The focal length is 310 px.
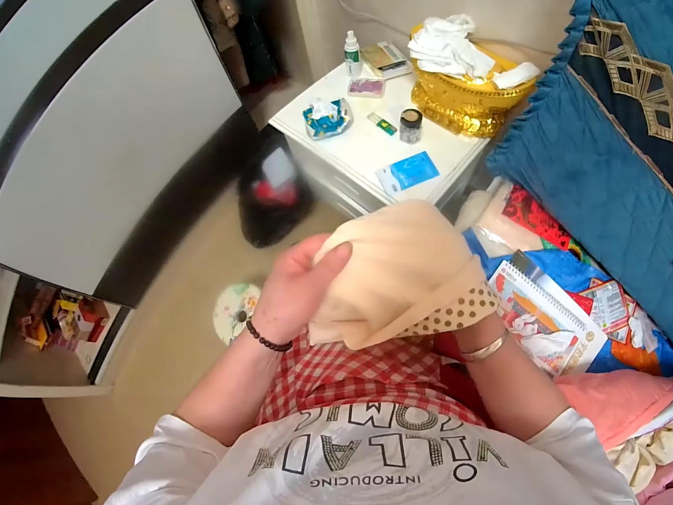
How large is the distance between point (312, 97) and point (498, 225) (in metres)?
0.54

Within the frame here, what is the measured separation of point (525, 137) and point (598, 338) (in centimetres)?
46.1

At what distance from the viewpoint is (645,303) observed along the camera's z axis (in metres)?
0.41

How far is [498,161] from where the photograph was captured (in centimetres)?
58.7

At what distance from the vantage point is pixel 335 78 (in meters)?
0.74

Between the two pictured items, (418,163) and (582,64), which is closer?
(582,64)

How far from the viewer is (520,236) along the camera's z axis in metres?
0.57

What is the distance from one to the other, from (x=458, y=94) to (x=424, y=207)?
0.41 m

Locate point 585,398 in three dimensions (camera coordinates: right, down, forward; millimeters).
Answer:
(412, 251, 356)

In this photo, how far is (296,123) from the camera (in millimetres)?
716

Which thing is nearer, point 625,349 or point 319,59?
point 625,349

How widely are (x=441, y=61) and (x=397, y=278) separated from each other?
491 millimetres

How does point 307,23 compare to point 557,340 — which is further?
point 307,23

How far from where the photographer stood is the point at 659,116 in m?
0.20

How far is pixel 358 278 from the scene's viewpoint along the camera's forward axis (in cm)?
29.6

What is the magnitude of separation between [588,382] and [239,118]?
1219mm

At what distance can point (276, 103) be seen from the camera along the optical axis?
46.45 inches

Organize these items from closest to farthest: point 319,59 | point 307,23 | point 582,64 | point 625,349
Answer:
point 582,64
point 625,349
point 307,23
point 319,59

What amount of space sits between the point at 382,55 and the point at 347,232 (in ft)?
2.27

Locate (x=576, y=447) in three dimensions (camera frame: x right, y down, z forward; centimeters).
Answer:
(22.1, 19.0, 18.6)

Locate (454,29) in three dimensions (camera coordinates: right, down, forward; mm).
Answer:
(230, -493, 515)

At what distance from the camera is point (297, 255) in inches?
11.74

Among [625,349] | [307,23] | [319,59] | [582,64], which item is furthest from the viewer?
[319,59]
